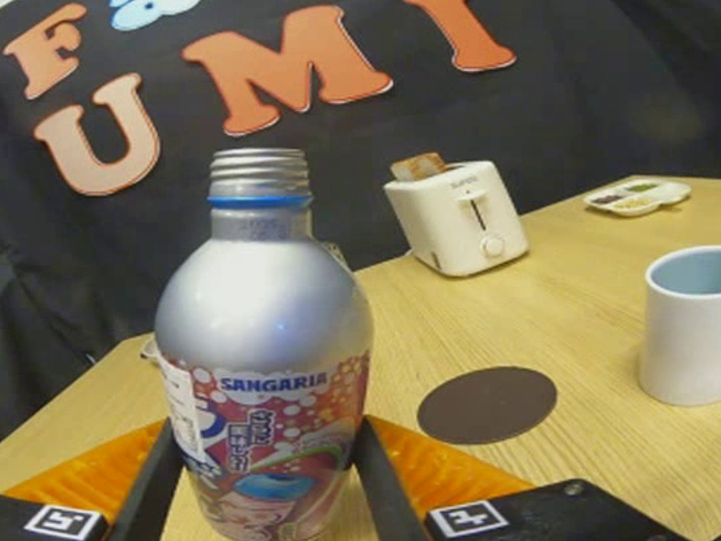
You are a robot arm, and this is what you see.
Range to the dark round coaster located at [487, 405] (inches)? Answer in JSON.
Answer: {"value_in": 9.6}
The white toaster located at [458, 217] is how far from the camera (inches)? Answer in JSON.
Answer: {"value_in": 19.0}
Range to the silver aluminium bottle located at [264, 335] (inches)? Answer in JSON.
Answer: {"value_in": 3.9}
